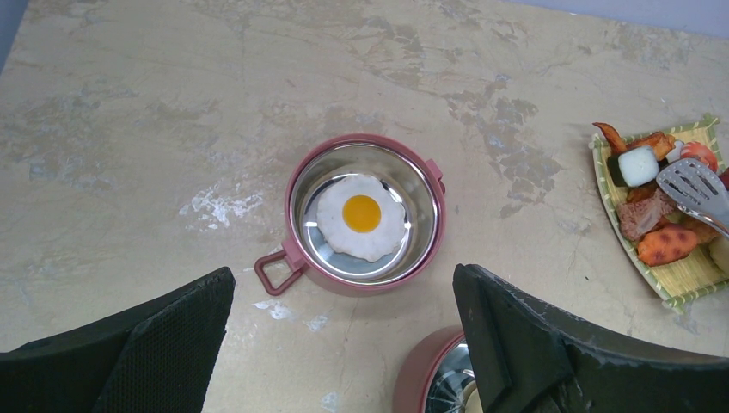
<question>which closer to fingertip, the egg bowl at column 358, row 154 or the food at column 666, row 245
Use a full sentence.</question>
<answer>The jaws are nearer to one of the egg bowl at column 358, row 154 and the food at column 666, row 245, namely the egg bowl.</answer>
